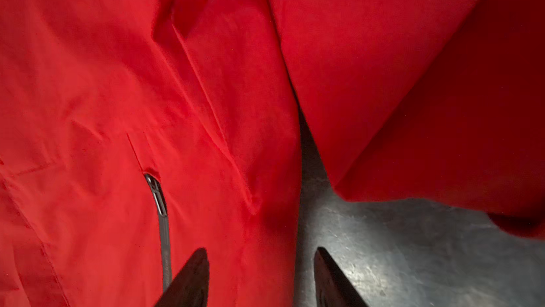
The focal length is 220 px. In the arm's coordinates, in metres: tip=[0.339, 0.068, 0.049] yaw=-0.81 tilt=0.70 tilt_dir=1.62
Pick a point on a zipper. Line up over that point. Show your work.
Zipper: at (153, 183)
Going straight down, the gripper lands at: (300, 231)
Offset right in the image: about -0.116 m
Offset up in the image: about 0.016 m
Image right, in the arm's axes = (cos(yaw), sin(yaw)) = (cos(-0.81), sin(-0.81)) = (0.689, -0.724)
Image up, in the arm's axes = (-sin(yaw), cos(yaw)) = (0.724, 0.689)
Move = offset right * image right + offset up * image up = -0.116 * (0.689, -0.724) + 0.016 * (0.724, 0.689) = (-0.068, 0.095) m
Goal = tip + move = (0.339, 0.068) + (-0.068, 0.095) = (0.271, 0.163) m
Distance to move = sqrt((-0.068)^2 + 0.095^2) = 0.117 m
Lined up already (within 0.02 m)? 0.117 >= 0.02, so no
